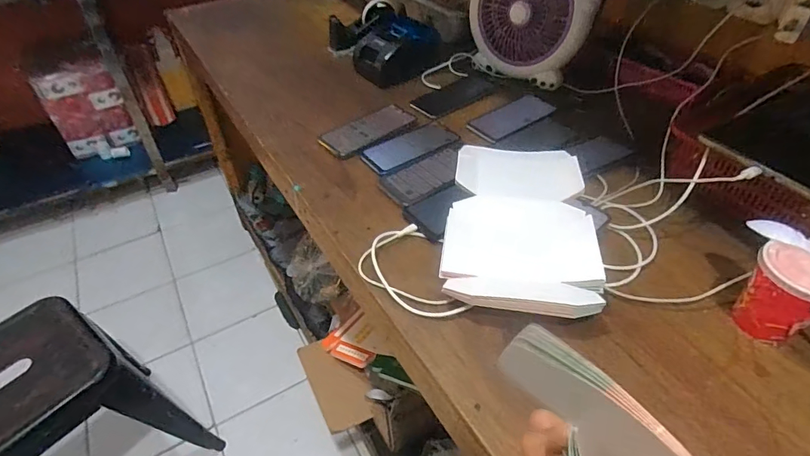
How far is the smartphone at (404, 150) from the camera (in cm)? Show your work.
Edges: (368, 166), (451, 131)
Actual size across the line of sight ≈ 14.7 cm
Size in the image = √((451 − 368)² + (166 − 131)²) = 90 px
Focal length ≈ 450 px
Depth = focal length × actual size / size in the image = 450 × 14.7 / 90 = 73.5 cm
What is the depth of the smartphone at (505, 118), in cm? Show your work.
Edges: (477, 134), (546, 102)
Actual size across the line of sight ≈ 13.4 cm
Size in the image = √((546 − 477)² + (134 − 102)²) = 76 px
Depth = focal length × actual size / size in the image = 450 × 13.4 / 76 = 79.3 cm
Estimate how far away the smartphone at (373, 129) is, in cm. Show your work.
Edges: (327, 150), (408, 112)
Actual size across the line of sight ≈ 15.5 cm
Size in the image = √((408 − 327)² + (150 − 112)²) = 89 px
Depth = focal length × actual size / size in the image = 450 × 15.5 / 89 = 78.4 cm
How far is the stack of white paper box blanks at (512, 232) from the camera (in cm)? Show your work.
Edges: (522, 151), (522, 312)
Actual size across the line of sight ≈ 20.7 cm
Size in the image = 312 − 151 = 161 px
Depth = focal length × actual size / size in the image = 450 × 20.7 / 161 = 57.9 cm
